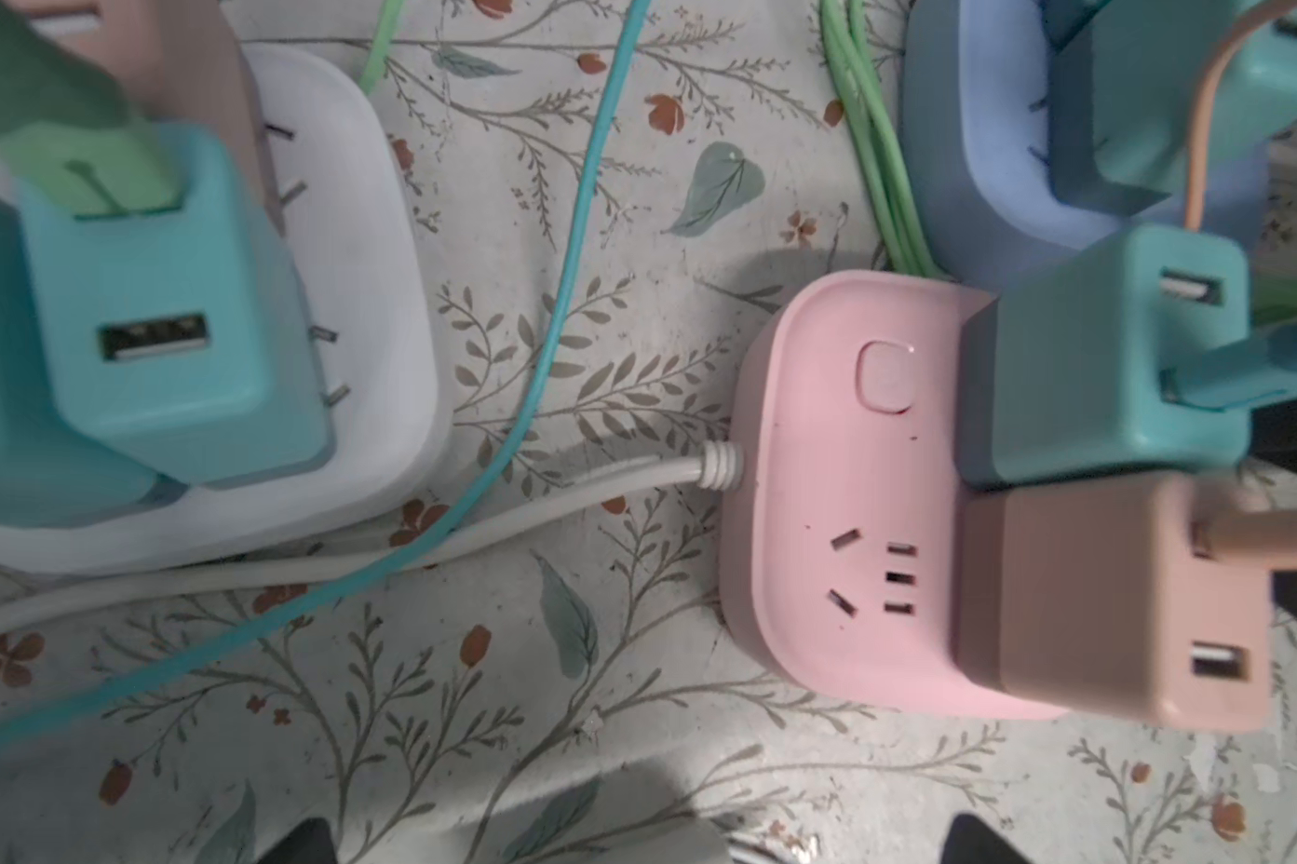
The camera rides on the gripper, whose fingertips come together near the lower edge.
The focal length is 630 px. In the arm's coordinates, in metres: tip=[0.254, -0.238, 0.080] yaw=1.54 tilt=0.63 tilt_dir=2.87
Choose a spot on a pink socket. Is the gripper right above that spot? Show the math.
Pink socket: pixel (835, 538)
Going straight down, the gripper lands at: (585, 751)
Error right in the image ≈ 0.055 m
Error up in the image ≈ 0.049 m
Image right, in the arm's axes = (cos(yaw), sin(yaw)) = (cos(1.54), sin(1.54)) = (0.031, 1.000)
Image up, in the arm's axes = (-sin(yaw), cos(yaw)) = (-1.000, 0.031)
Move = error right × image right + error up × image up = 0.055 × (0.031, 1.000) + 0.049 × (-1.000, 0.031) = (-0.047, 0.057) m
Goal = tip + move = (0.254, -0.238) + (-0.047, 0.057) = (0.207, -0.181) m
Length of the move = √((-0.047)² + 0.057²) = 0.074 m
Lined up (within 0.02 m)? 0.074 ≥ 0.02, so no
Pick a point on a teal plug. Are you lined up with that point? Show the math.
Teal plug: pixel (1098, 372)
Going straight down, the gripper lands at: (585, 751)
Error right in the image ≈ 0.085 m
Error up in the image ≈ 0.074 m
Image right, in the arm's axes = (cos(yaw), sin(yaw)) = (cos(1.54), sin(1.54)) = (0.031, 1.000)
Image up, in the arm's axes = (-sin(yaw), cos(yaw)) = (-1.000, 0.031)
Move = error right × image right + error up × image up = 0.085 × (0.031, 1.000) + 0.074 × (-1.000, 0.031) = (-0.071, 0.087) m
Goal = tip + move = (0.254, -0.238) + (-0.071, 0.087) = (0.183, -0.151) m
Length of the move = √((-0.071)² + 0.087²) = 0.112 m
Lined up (within 0.02 m)? 0.112 ≥ 0.02, so no
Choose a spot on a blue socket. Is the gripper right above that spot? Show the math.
Blue socket: pixel (970, 180)
Going straight down, the gripper lands at: (585, 751)
Error right in the image ≈ 0.098 m
Error up in the image ≈ 0.137 m
Image right, in the arm's axes = (cos(yaw), sin(yaw)) = (cos(1.54), sin(1.54)) = (0.031, 1.000)
Image up, in the arm's axes = (-sin(yaw), cos(yaw)) = (-1.000, 0.031)
Move = error right × image right + error up × image up = 0.098 × (0.031, 1.000) + 0.137 × (-1.000, 0.031) = (-0.134, 0.102) m
Goal = tip + move = (0.254, -0.238) + (-0.134, 0.102) = (0.120, -0.136) m
Length of the move = √((-0.134)² + 0.102²) = 0.168 m
Lined up (within 0.02 m)? 0.168 ≥ 0.02, so no
